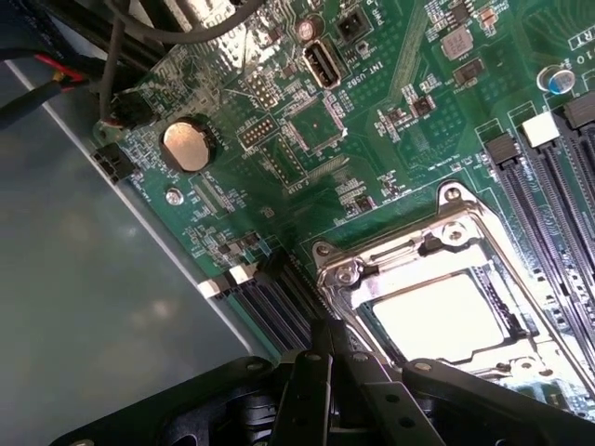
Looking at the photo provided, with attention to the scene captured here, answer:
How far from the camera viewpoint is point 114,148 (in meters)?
0.156

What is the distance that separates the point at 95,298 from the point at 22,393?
0.037m

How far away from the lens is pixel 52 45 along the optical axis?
15.5 centimetres

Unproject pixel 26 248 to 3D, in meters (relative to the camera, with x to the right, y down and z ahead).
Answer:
(-0.092, 0.007, 0.123)

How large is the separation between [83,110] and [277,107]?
91mm

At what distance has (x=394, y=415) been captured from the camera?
76mm

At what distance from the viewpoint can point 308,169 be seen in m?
0.140

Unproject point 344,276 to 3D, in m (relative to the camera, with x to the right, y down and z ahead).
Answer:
(0.020, 0.020, 0.153)

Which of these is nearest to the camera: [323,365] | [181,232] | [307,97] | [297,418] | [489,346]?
[297,418]

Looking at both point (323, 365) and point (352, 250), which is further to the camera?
point (352, 250)

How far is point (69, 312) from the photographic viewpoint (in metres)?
0.127

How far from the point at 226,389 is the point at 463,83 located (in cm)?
11.2

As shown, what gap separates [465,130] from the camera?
0.388ft

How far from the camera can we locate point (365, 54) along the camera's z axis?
11.5cm

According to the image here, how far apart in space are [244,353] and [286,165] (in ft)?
0.333

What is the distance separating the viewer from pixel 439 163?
12.6 centimetres

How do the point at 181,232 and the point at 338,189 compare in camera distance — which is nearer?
the point at 338,189
